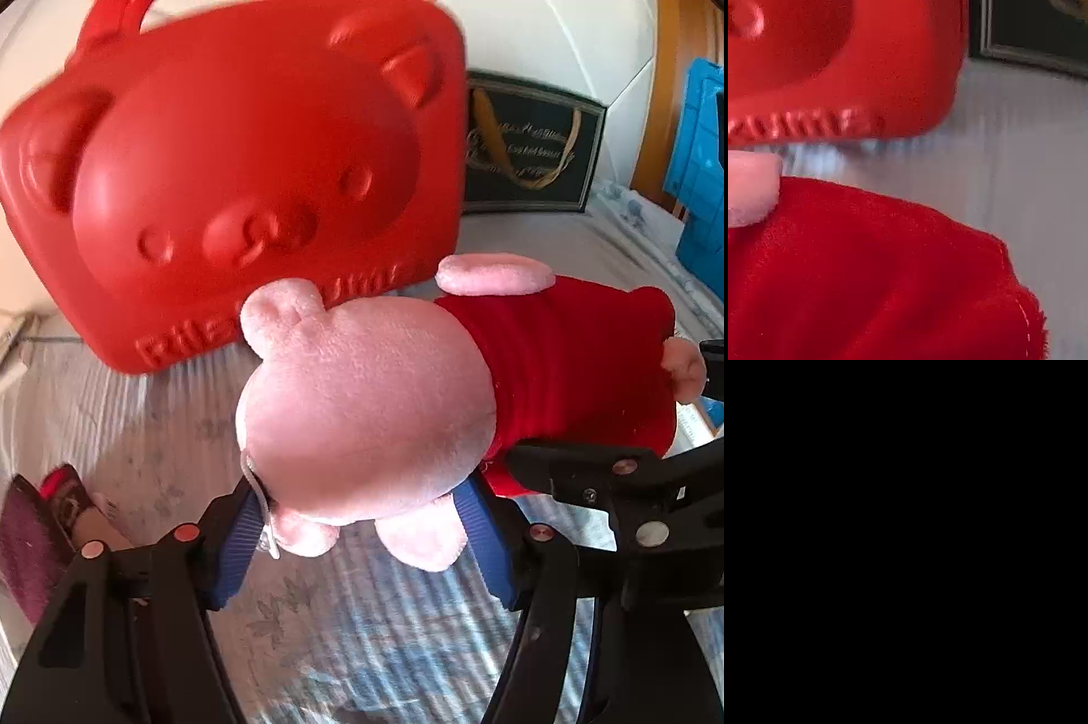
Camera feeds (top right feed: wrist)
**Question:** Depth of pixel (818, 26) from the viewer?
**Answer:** about 15.6 cm

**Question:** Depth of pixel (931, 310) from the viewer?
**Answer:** about 7.3 cm

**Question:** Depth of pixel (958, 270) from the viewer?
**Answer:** about 8.2 cm

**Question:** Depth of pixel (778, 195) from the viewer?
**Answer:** about 9.0 cm

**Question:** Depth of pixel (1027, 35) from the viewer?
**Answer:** about 28.4 cm

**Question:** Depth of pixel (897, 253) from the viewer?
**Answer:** about 8.1 cm

